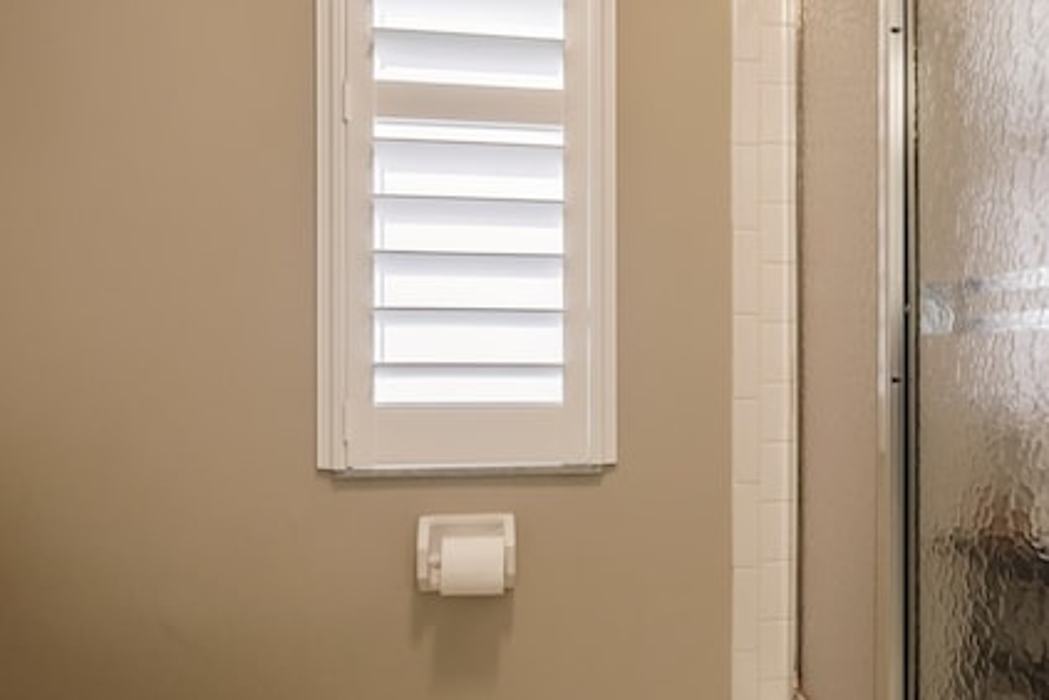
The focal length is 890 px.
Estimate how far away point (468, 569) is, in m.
1.305
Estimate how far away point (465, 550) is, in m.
1.354
